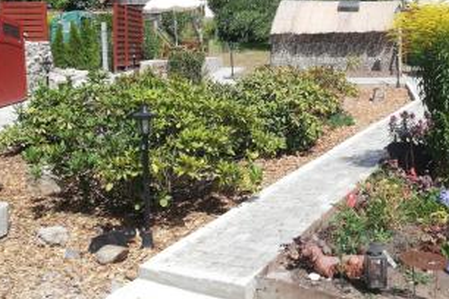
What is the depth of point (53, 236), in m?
6.004
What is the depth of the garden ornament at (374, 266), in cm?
465.6
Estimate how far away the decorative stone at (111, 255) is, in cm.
562.5
